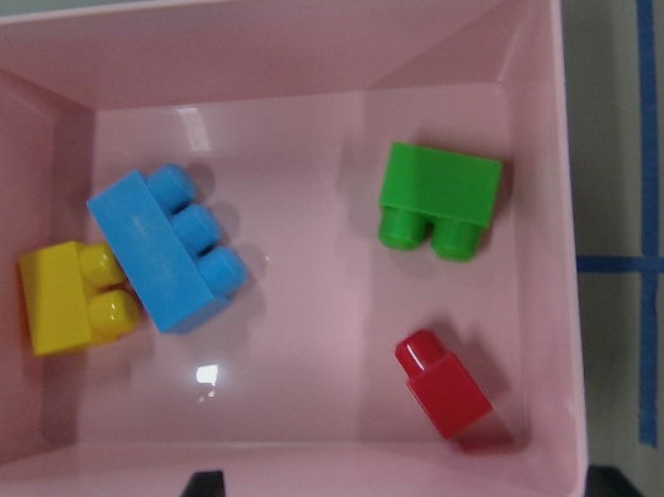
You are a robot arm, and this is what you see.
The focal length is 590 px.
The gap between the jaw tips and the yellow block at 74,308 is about 0.266 meters.
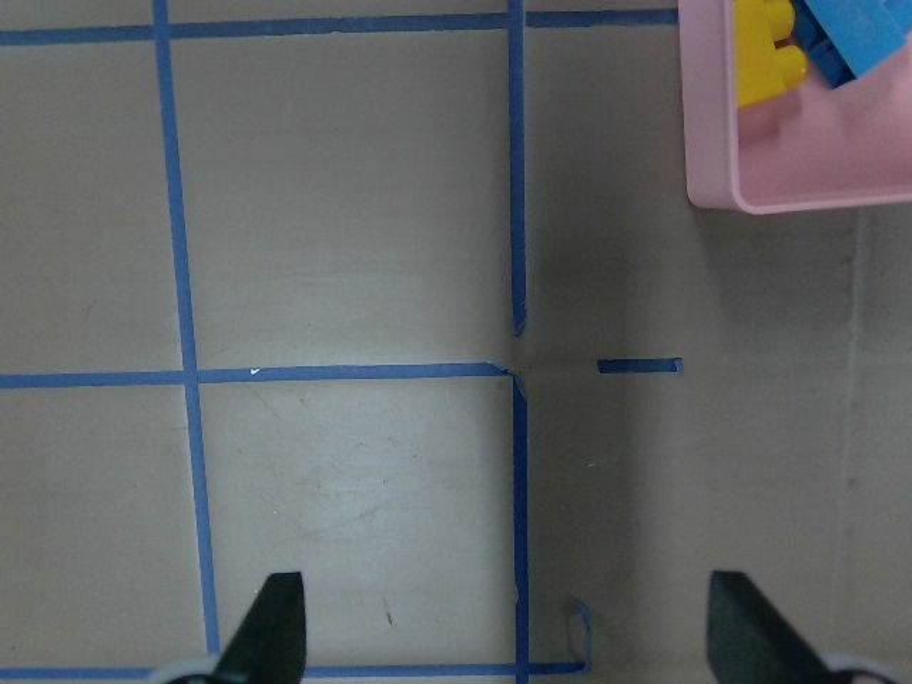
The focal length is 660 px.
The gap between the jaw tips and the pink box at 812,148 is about 0.419 meters.
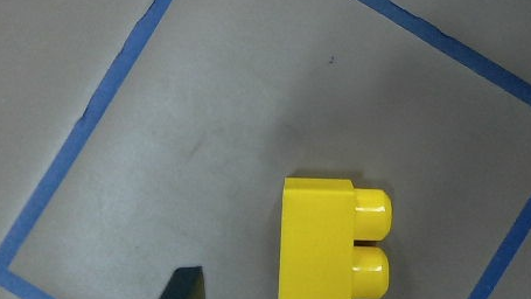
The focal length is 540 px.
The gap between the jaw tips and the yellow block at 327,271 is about 0.122 meters.
